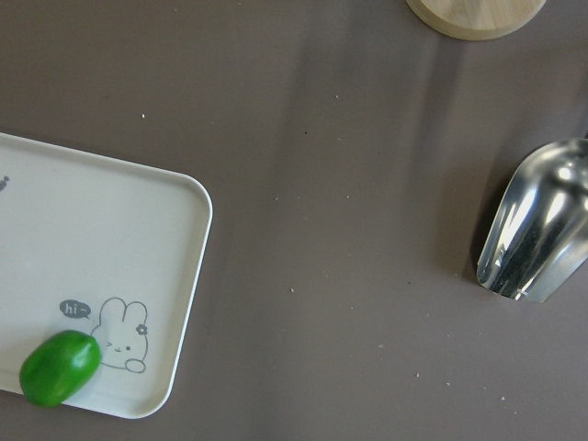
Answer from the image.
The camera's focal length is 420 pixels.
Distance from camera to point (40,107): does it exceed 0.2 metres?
Yes.
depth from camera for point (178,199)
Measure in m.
0.386 metres.
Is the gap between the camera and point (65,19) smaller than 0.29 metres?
No.
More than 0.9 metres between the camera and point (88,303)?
No.
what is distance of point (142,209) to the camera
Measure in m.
0.386 metres.
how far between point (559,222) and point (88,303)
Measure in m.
0.422 metres.
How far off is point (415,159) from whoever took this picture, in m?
0.392 metres.
